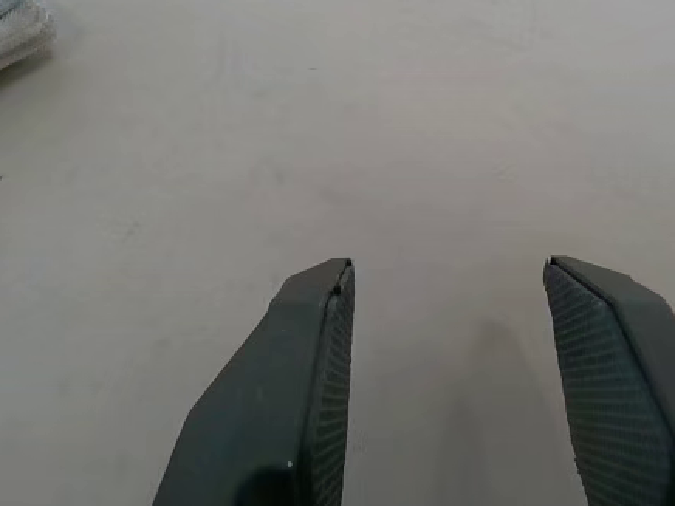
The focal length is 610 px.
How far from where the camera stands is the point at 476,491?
0.281ft

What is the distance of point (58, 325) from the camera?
11.6 cm

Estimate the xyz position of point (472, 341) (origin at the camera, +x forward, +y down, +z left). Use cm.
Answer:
(10.1, 1.5, -2.3)

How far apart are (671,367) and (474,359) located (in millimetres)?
38

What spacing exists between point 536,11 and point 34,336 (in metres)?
0.16

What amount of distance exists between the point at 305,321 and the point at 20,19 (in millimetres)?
137

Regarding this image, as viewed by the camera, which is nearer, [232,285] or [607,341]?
[607,341]

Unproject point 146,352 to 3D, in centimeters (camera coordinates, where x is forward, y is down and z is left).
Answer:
(10.9, 1.7, 3.3)

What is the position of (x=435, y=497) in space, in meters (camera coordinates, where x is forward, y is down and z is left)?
(0.086, 0.035, -0.014)

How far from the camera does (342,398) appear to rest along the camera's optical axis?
0.281 ft

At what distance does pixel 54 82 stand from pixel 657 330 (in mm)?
157

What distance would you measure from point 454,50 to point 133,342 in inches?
4.51

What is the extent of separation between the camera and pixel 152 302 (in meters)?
0.12

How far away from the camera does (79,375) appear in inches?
4.21

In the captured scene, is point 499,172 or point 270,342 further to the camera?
point 499,172

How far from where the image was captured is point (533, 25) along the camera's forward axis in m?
0.17

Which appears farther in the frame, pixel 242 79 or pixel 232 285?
pixel 242 79

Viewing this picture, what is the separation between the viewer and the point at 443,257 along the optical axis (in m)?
0.12

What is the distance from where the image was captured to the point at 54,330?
0.12 metres

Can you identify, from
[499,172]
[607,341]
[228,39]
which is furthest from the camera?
[228,39]

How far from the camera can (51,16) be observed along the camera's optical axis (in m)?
0.18

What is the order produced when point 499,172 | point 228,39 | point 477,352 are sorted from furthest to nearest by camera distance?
point 228,39 → point 499,172 → point 477,352
